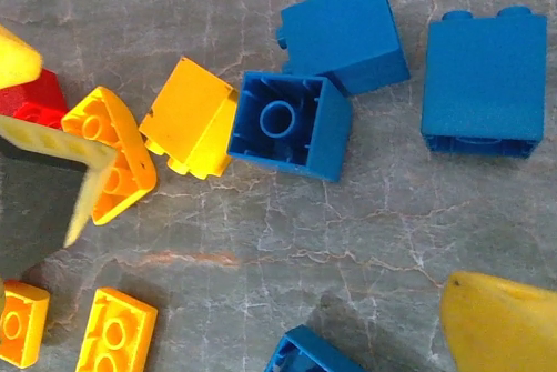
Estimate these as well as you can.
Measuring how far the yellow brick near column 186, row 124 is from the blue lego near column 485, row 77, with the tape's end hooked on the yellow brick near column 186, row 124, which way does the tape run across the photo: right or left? right
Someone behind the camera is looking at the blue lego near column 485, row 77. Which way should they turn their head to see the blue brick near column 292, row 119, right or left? left
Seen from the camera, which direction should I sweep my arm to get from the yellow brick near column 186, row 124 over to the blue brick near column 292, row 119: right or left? right
